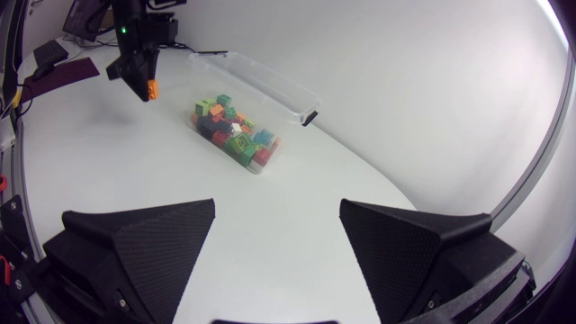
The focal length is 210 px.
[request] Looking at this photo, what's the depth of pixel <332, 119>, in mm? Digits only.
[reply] 765
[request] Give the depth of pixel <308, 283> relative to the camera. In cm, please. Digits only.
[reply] 29.0
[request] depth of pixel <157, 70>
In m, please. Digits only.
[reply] 0.640
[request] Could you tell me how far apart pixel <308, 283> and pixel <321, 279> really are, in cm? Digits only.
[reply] 3.0
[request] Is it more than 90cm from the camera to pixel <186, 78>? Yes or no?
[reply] No.
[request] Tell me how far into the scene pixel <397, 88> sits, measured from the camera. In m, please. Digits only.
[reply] 0.605
